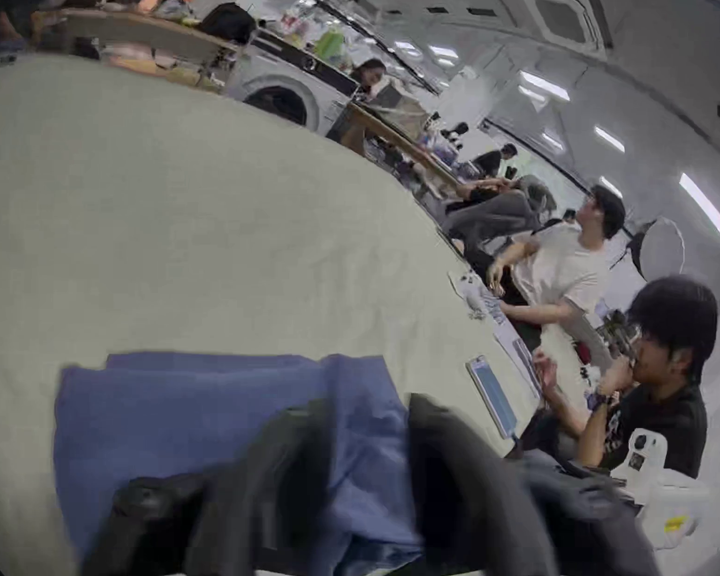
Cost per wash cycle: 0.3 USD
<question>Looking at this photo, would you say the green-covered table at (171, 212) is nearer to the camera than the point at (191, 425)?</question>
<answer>No</answer>
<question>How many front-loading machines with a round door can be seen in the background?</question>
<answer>Just one</answer>
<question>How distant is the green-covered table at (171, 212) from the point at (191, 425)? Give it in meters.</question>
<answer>Roughly 0.222 meters</answer>
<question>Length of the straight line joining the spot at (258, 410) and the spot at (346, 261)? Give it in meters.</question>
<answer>Roughly 0.273 meters</answer>
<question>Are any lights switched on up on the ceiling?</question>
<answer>Yes, several are</answer>
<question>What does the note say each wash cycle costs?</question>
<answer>Each wash cycle costs 0.3 USD.</answer>
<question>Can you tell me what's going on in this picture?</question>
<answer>Dark gripper fingers reach toward a blue cloth on a pale table, while several people sit or work in a busy, brightly lit room behind it.</answer>
